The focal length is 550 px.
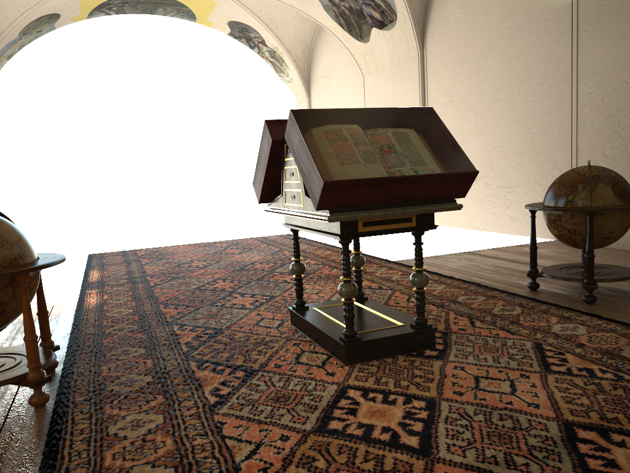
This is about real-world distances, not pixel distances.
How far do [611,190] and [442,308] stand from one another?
2.07 metres

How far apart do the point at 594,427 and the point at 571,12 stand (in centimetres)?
833

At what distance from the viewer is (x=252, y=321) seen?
18.3 feet

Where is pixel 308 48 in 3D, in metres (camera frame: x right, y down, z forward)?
(-0.23, -7.15, 19.68)

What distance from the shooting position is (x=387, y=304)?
5.92 m

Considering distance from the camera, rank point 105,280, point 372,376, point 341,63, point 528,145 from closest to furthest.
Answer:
point 372,376 → point 105,280 → point 528,145 → point 341,63

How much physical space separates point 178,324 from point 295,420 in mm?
2690

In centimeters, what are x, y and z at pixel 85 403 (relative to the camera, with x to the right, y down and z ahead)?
(-157, 107, 374)

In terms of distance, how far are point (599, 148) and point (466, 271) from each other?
3.35 m

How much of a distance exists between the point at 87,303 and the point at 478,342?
4883 millimetres

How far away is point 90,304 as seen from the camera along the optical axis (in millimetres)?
6837

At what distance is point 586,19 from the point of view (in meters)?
8.77

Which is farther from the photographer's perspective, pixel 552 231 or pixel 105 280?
pixel 105 280

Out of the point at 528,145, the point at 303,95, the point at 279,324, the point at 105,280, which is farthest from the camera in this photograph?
the point at 303,95

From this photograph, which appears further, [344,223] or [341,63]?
[341,63]

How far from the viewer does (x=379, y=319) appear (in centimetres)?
472

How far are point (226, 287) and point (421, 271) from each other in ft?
12.1

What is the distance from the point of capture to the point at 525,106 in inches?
407

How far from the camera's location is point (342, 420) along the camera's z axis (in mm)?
3247

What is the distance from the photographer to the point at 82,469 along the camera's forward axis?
2.87 metres

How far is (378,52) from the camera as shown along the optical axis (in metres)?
14.9

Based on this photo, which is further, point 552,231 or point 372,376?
point 552,231

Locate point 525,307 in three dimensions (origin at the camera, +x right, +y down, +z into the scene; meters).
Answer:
(2.11, 0.60, 5.48)
